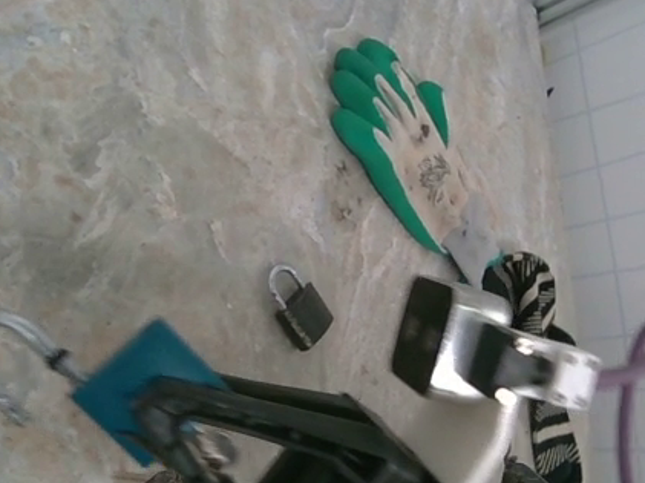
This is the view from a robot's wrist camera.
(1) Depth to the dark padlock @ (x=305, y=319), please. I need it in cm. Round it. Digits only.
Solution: 35
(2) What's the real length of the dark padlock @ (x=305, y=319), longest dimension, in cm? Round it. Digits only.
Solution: 5
